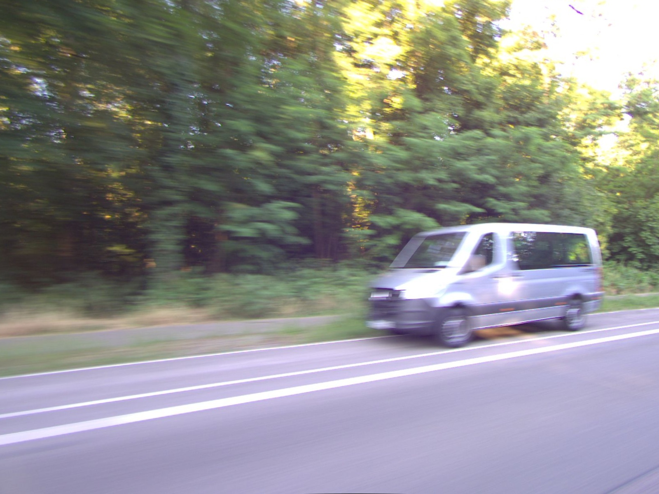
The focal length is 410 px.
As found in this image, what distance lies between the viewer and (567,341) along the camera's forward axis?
7.21 metres

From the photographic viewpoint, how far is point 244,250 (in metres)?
12.4

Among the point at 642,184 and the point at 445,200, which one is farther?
the point at 642,184

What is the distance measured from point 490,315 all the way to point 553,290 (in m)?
2.12

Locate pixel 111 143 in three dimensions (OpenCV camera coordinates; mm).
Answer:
(-5100, -2338, 9959)

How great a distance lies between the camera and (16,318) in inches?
362

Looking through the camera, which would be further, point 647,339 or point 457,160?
point 457,160

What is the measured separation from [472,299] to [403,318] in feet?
4.69

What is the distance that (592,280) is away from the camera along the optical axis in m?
9.19

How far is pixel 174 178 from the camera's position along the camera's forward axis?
465 inches

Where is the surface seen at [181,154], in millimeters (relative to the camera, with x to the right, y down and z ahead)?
(-4084, -2469, 11632)

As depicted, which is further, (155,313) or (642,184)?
(642,184)

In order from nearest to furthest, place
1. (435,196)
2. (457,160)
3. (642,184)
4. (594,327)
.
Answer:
(594,327) < (457,160) < (435,196) < (642,184)

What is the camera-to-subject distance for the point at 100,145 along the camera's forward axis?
9829 mm

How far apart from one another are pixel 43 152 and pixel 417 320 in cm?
985

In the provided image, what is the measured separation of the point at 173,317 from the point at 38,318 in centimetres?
274

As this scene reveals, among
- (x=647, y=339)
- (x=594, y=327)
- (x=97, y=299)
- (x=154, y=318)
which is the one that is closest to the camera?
(x=647, y=339)

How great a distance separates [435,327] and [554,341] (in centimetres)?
240

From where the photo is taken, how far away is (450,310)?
23.2 feet

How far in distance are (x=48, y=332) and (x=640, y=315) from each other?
1481 cm

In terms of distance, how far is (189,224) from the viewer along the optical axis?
1741cm

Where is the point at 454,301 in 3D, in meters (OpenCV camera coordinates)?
(2.34, 0.97, 7.41)

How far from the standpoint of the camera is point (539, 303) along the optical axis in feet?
26.7
